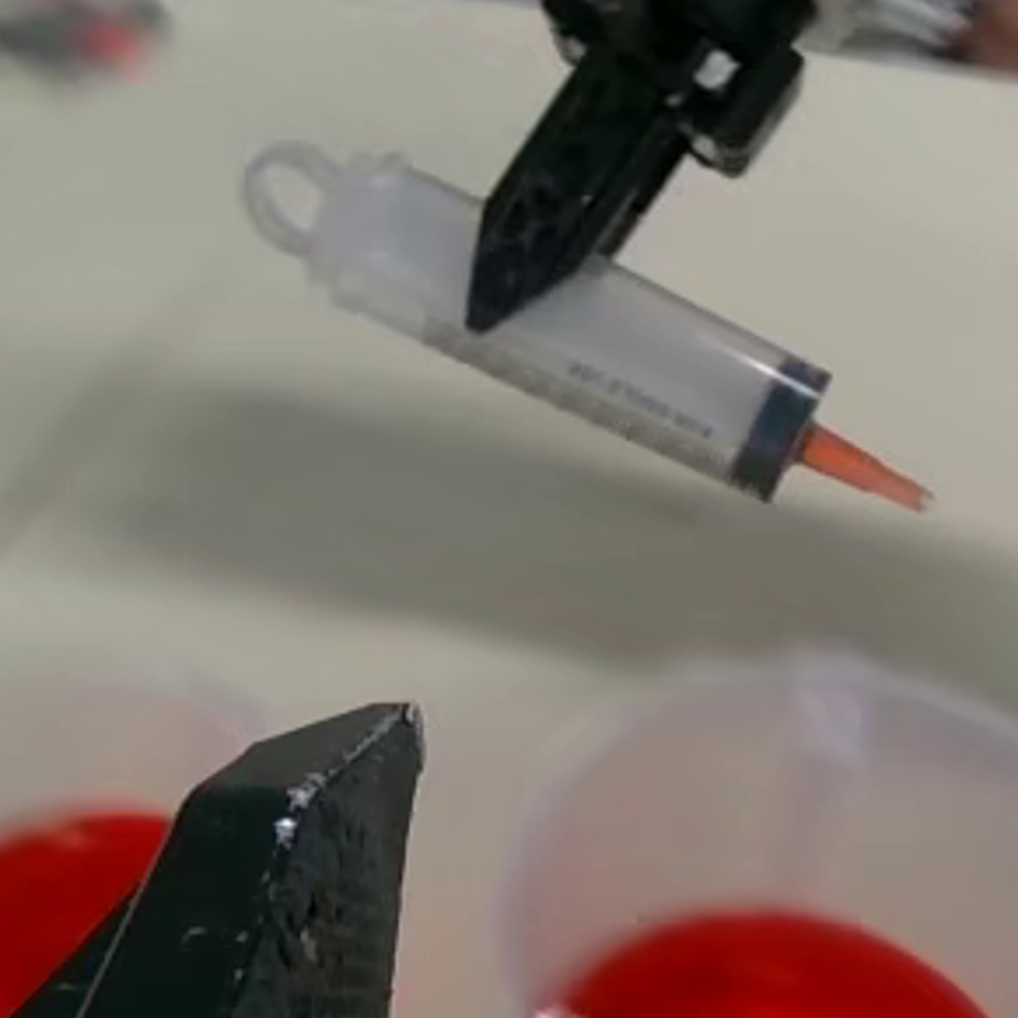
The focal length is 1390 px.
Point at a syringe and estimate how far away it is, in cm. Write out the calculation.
Location: (610, 348)
Edge pixels: (555, 404), (619, 272)
Apparent size = sqrt((619 - 555)^2 + (404 - 272)^2) = 147 px
True size ≈ 3.5 cm
Distance from the camera = focal length * true size / apparent size = 1390 * 3.5 / 147 = 33.1 cm
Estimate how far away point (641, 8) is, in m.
0.28
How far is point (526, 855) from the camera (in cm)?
21.4
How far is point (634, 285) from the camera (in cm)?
32.2
